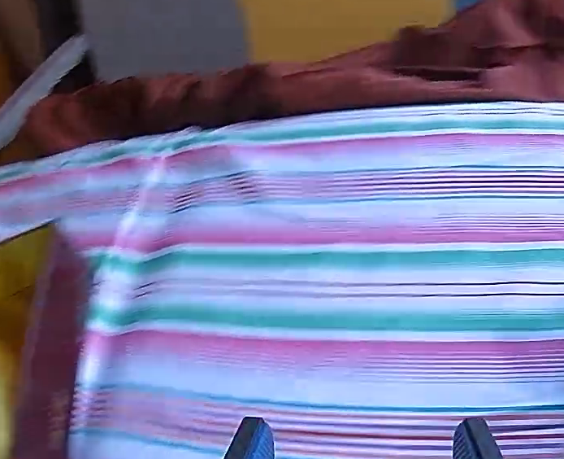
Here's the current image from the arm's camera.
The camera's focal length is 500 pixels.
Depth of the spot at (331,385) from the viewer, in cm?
24.5 centimetres
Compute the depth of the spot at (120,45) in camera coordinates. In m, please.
0.992 metres
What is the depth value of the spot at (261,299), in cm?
29.7 centimetres
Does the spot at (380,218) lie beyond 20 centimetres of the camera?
yes
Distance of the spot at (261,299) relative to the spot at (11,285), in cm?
22.5 centimetres
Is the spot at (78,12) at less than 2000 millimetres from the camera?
yes
